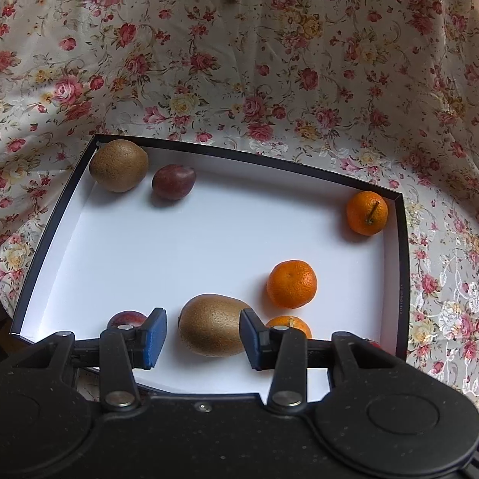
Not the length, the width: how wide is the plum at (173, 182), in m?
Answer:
around 0.040 m
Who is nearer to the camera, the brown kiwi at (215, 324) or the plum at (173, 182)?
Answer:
the brown kiwi
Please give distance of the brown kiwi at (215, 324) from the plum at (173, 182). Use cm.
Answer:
around 13.5 cm
